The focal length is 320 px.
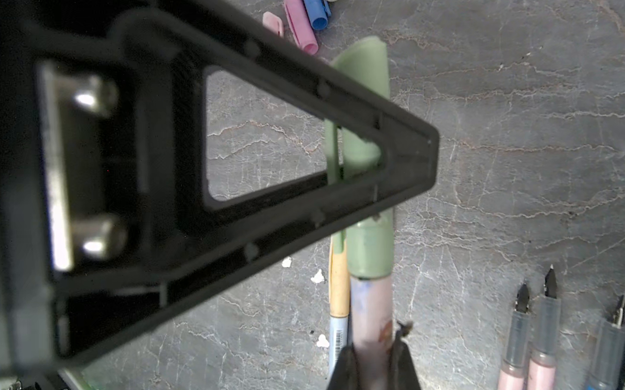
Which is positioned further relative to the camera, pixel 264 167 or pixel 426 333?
pixel 264 167

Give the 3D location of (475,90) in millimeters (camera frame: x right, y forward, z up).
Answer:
(101, 181, 61)

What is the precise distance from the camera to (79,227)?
0.182 feet

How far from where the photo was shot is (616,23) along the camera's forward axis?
0.141 meters

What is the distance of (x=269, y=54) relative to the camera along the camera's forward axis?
0.063 m

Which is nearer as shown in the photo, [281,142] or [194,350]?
[281,142]

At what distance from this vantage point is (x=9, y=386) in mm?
424

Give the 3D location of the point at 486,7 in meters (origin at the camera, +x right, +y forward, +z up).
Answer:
(0.109, 0.181, 0.111)

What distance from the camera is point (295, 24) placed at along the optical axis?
0.827ft

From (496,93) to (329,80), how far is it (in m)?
0.157

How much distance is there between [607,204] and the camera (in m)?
0.139

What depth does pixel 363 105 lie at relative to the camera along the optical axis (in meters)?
0.071

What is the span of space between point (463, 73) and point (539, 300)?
0.132 metres

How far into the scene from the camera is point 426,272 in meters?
0.189

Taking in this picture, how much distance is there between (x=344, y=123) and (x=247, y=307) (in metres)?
0.228

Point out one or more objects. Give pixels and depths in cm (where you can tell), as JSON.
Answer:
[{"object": "pale pink pen", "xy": [371, 303], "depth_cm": 8.6}, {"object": "table", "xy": [593, 109], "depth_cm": 14.5}, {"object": "green cap", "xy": [371, 244]}]

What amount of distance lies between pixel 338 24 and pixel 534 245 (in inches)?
7.86

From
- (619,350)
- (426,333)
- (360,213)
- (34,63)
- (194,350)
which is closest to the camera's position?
(34,63)
